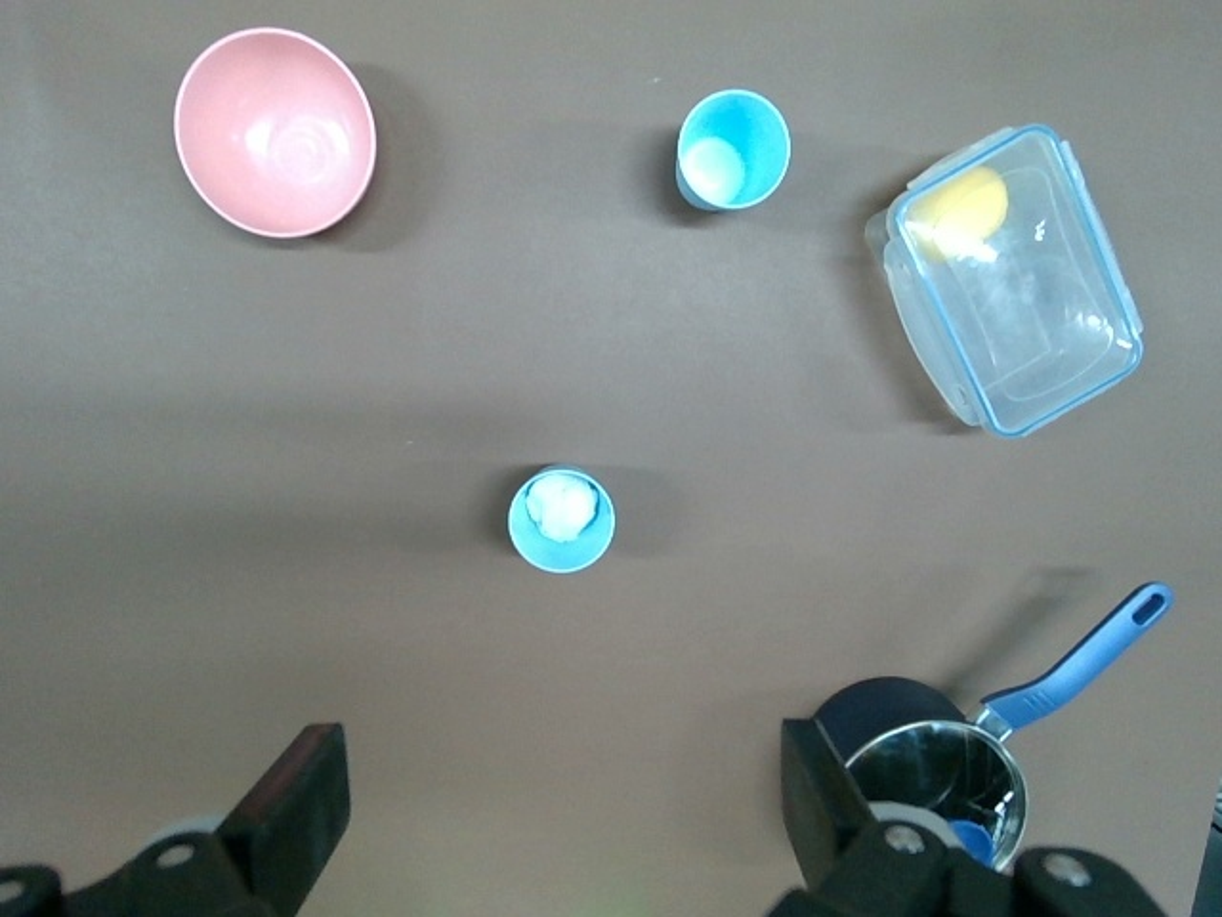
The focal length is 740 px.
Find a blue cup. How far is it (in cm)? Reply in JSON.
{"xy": [732, 163], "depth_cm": 57.3}
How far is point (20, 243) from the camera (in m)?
0.556
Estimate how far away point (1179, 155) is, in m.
0.596
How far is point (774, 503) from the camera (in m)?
0.631
